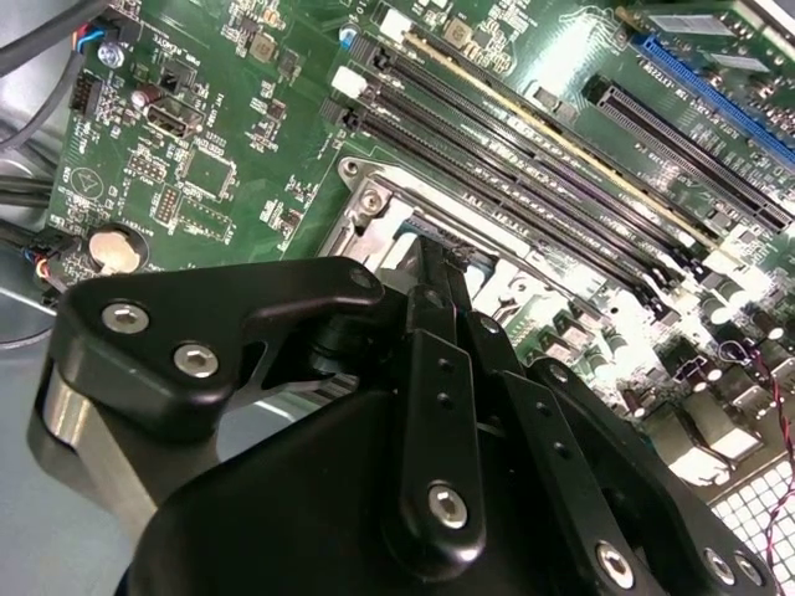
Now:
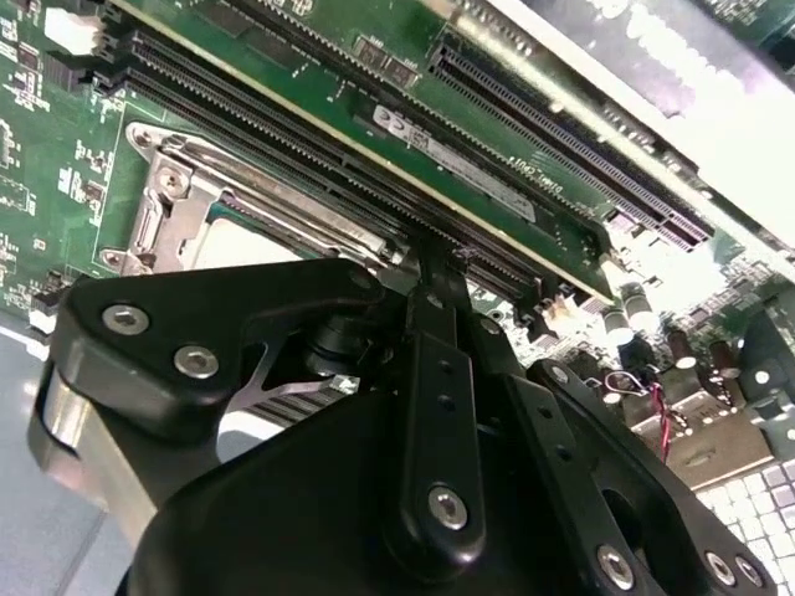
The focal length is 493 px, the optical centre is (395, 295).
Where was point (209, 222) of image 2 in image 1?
[395, 239]
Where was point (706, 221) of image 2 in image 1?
[786, 210]
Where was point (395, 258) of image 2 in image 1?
[541, 263]
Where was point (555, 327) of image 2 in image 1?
[679, 306]
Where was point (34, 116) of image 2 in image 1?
[261, 156]
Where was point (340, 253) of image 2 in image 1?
[499, 258]
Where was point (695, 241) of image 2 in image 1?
[782, 224]
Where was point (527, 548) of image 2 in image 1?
on the gripper
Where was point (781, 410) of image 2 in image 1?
out of view
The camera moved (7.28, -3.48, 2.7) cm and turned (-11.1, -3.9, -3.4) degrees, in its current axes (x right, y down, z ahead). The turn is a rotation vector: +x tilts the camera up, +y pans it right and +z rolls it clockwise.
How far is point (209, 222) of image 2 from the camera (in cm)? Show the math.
Match in image 1: (395, 239)
Lens distortion: small
Corrected for the turn = (395, 239) rotated by (11.1, 3.9, 3.4) degrees = (436, 140)
Parallax in x = 436 − 209 = 227 px
Pixels from centre = 436 − 395 = 41 px
Depth = (focal length × move right − pixels from centre × move ahead) / parallax = (493 × 7.28 − 41 × 2.7) / 227 = (3589.04 − 110.7) / 227 = 3478.34 / 227 = 15.3 cm
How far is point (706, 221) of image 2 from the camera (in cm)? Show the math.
Match in image 1: (786, 210)
Lens distortion: small
Corrected for the turn = (786, 210) rotated by (11.1, 3.9, 3.4) degrees = (875, 126)
Parallax in x = 875 − 706 = 169 px
Pixels from centre = 875 − 395 = 480 px
Depth = (focal length × move right − pixels from centre × move ahead) / parallax = (493 × 7.28 − 480 × 2.7) / 169 = (3589.04 − 1296) / 169 = 2293.04 / 169 = 13.6 cm
